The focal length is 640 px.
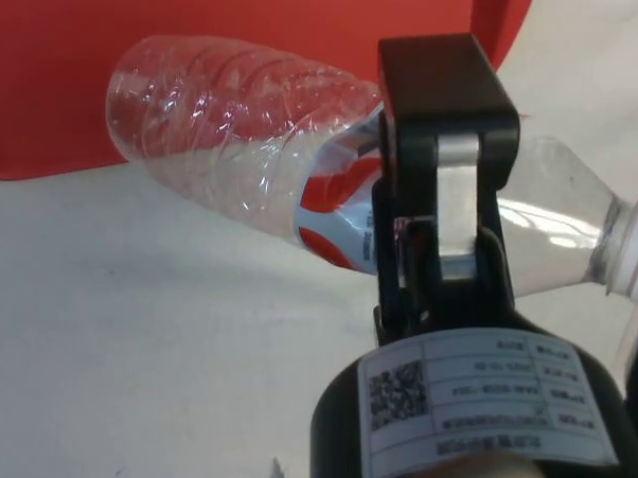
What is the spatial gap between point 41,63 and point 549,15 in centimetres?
33.8

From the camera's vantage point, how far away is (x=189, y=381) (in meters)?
0.579

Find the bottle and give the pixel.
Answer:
(232,128)

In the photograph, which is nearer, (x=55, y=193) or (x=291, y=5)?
(x=291, y=5)

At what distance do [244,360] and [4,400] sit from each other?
0.197 m

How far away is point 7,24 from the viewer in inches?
14.48

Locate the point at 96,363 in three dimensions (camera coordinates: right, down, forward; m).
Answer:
(-0.183, 0.103, 0.537)

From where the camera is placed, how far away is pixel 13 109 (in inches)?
15.65

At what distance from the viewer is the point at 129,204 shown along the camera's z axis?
0.460 m

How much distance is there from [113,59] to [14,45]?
0.054 metres

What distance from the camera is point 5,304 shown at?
481 millimetres

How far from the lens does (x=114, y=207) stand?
45.8 cm

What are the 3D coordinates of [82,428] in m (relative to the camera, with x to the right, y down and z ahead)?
(-0.210, 0.168, 0.578)

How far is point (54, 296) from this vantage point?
48.8 cm

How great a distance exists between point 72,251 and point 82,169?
7.8 cm

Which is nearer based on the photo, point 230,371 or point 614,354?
point 230,371

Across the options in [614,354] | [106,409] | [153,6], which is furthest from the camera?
[614,354]

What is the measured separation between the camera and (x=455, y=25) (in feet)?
1.456
